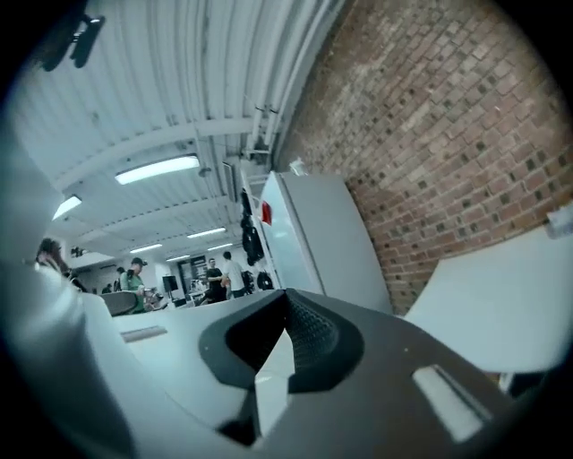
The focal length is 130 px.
Query: is the spot at (254, 142) further away than 0.75 m from cam
A. No B. Yes
Result: B
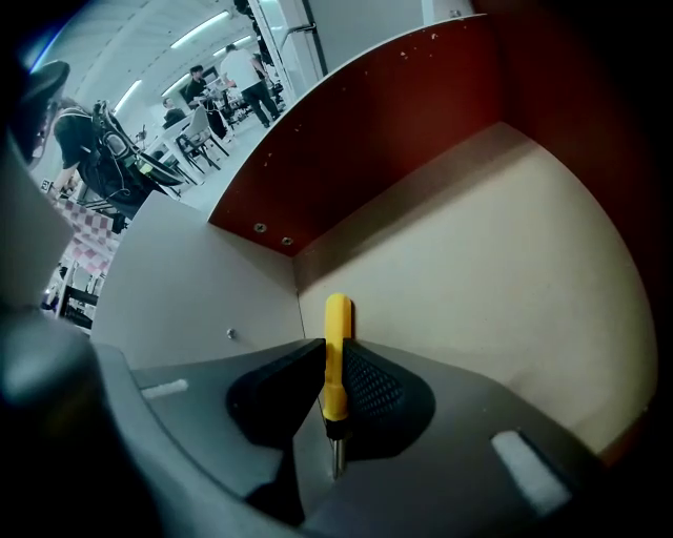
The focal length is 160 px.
Query: is the screwdriver at (337, 327) further away than 0.06 m from cam
A. No B. Yes
Result: B
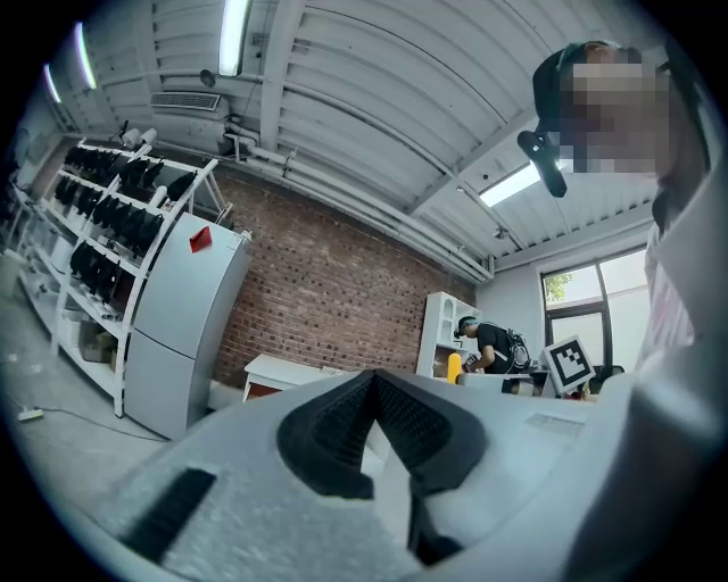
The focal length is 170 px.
Query: is the spot at (493, 315) further away than 3.6 m from cam
A. No B. Yes
Result: A
